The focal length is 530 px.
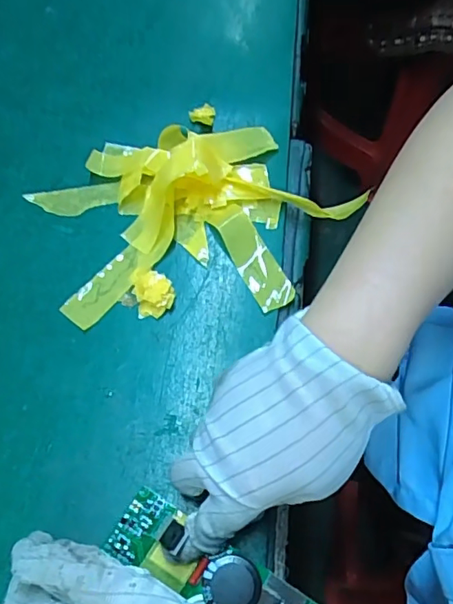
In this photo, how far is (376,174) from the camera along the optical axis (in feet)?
4.006

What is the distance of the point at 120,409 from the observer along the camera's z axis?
35.0 centimetres

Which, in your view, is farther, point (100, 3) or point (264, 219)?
point (100, 3)

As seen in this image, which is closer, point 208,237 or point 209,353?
point 209,353

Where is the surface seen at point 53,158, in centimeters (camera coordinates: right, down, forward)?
(-13.8, -11.4, 43.9)

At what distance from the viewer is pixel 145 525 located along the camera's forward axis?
1.024 feet

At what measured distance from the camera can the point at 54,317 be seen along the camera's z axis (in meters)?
0.381

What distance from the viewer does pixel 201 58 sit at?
0.505m

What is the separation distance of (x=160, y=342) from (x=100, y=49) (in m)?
0.283

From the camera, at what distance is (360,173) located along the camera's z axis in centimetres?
122.0

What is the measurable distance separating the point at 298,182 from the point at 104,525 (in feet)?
0.943

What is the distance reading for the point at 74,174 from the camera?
42.9 cm

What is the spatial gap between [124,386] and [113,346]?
31mm

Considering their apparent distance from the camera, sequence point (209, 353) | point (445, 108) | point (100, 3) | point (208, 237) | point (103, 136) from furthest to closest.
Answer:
point (100, 3) → point (103, 136) → point (208, 237) → point (209, 353) → point (445, 108)

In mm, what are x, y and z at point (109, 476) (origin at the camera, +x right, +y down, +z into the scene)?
(-74, 110, 330)

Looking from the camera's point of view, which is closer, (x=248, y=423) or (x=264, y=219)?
(x=248, y=423)

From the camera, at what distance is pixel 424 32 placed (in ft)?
2.959

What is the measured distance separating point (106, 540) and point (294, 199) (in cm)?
26.6

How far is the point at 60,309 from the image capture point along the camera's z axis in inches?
15.13

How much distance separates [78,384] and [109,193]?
6.09 inches

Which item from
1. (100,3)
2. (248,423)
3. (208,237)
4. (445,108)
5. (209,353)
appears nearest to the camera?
(248,423)

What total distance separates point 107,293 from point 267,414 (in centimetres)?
17.6

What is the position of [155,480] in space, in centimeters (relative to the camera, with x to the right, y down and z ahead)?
(-4.5, 11.3, 32.9)
